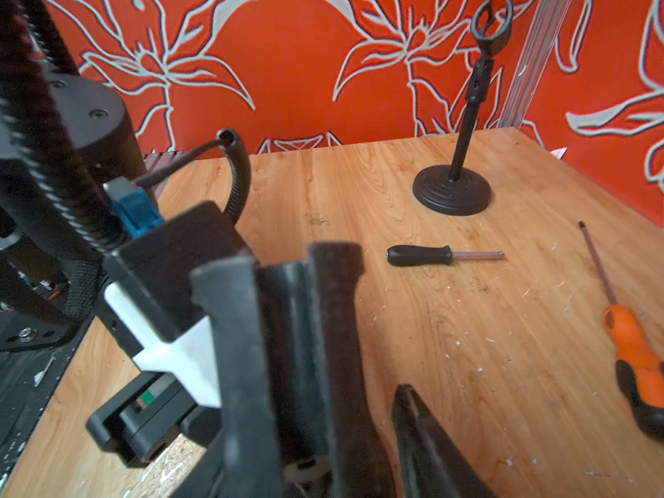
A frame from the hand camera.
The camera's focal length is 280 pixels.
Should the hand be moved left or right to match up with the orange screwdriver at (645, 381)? right
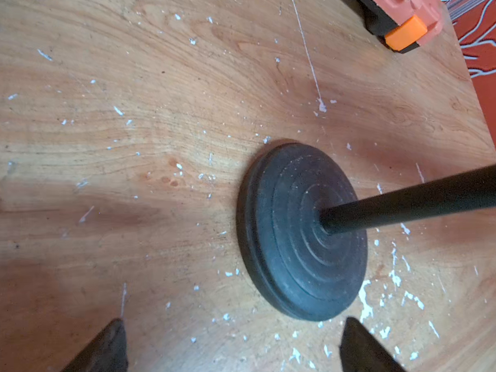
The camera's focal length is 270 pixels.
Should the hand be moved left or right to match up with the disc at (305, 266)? right
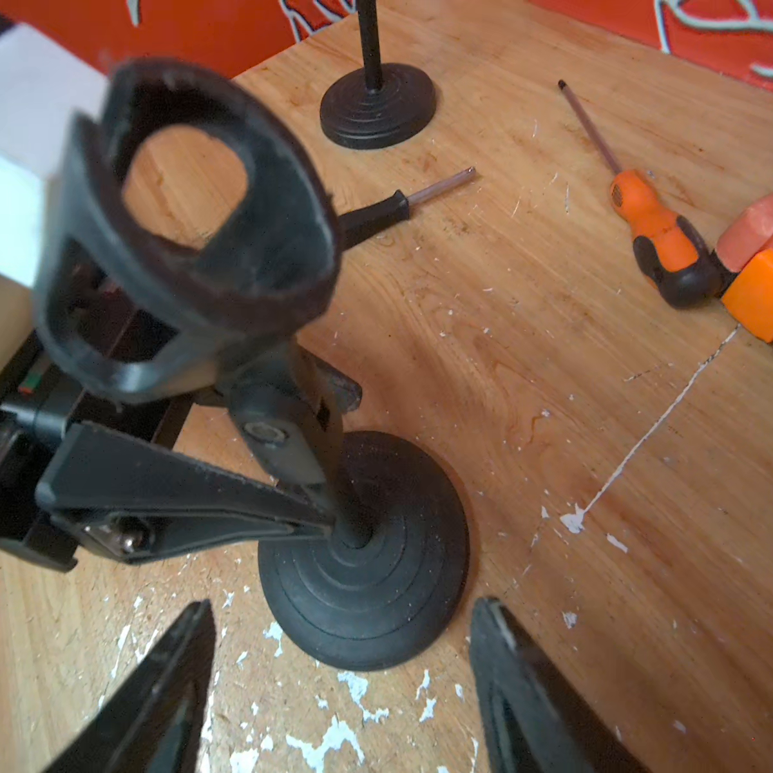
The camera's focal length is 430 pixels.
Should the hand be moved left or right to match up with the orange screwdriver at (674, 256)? right
